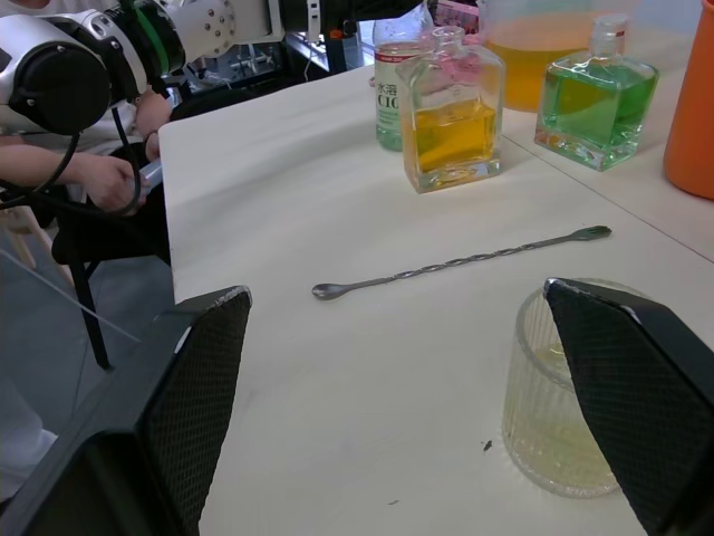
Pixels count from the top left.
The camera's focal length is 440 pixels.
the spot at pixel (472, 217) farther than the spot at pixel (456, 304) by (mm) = 79
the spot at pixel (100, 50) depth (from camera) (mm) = 330
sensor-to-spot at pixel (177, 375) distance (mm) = 64
